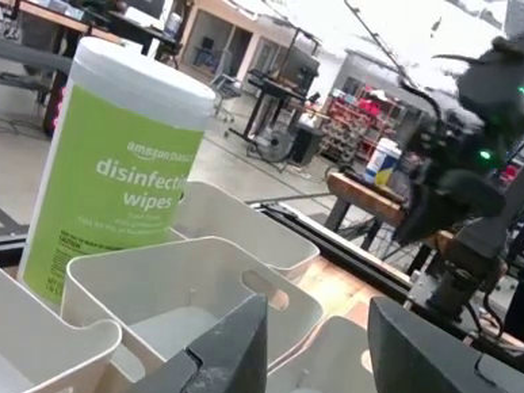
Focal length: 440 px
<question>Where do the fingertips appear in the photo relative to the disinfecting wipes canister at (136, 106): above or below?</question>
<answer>below</answer>
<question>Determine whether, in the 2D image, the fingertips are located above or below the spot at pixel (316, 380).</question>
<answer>above</answer>
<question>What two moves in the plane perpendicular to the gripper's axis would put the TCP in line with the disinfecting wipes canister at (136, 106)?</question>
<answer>left: 11.0 cm, up: 4.4 cm</answer>
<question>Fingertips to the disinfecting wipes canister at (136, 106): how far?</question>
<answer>24.4 cm</answer>
